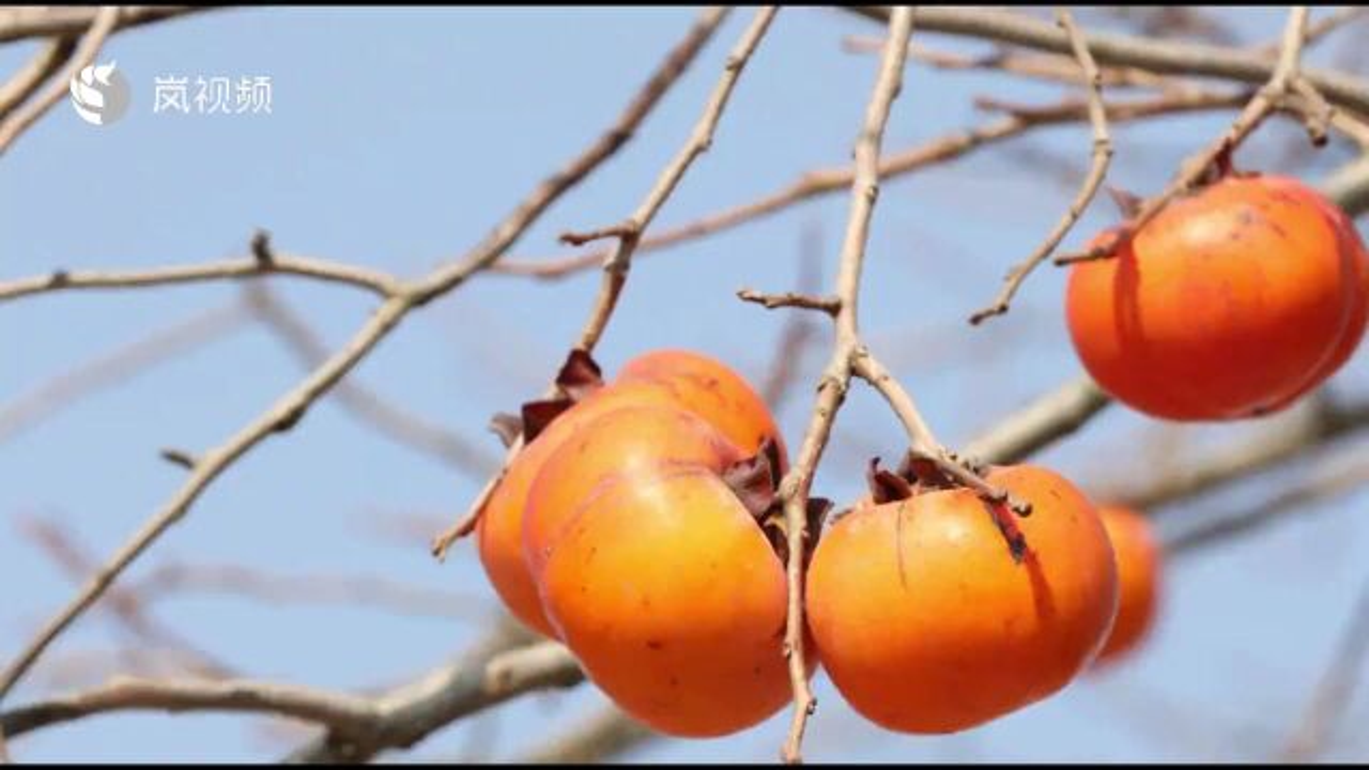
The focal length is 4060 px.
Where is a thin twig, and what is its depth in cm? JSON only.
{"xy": [837, 366], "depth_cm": 87.4}
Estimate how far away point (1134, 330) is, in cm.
99.5
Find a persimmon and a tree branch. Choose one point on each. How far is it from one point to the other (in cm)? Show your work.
Persimmon: at (662, 572), depth ≈ 84.5 cm
Tree branch: at (1083, 191), depth ≈ 95.9 cm
Offset across the image ≈ 13.0 cm
Depth offset = 95.9 - 84.5 = 11.4 cm
Straight-line distance = √(offset across the image² + depth offset²) = √(13.0² + 11.4²) = 17.3 cm
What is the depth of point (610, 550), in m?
0.852
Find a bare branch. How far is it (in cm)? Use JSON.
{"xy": [890, 167], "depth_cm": 126.2}
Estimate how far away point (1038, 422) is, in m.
1.273
